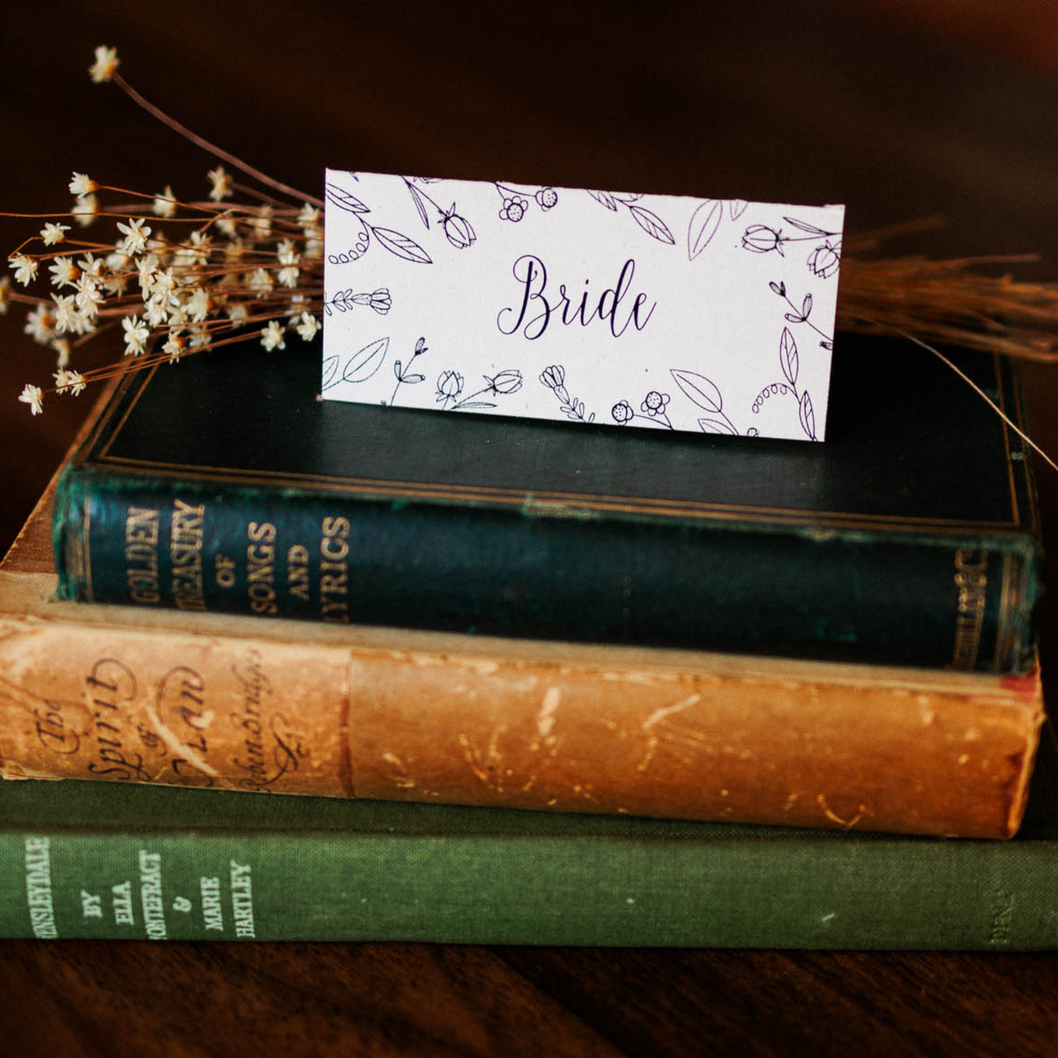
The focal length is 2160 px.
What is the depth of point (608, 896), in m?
0.376
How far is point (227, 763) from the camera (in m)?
0.380
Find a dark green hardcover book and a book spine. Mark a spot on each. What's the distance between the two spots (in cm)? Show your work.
Dark green hardcover book: pixel (566, 515), depth ≈ 36.5 cm
Book spine: pixel (544, 576), depth ≈ 36.5 cm
Difference across the image ≈ 1.1 cm
Depth difference = 36.5 - 36.5 = 0.0 cm
Total distance = sqrt(difference across the image^2 + depth difference^2) = sqrt(1.1^2 + 0.0^2) = 1.1 cm
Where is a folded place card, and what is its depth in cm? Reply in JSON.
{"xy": [580, 306], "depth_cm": 39.0}
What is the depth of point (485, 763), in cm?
37.4
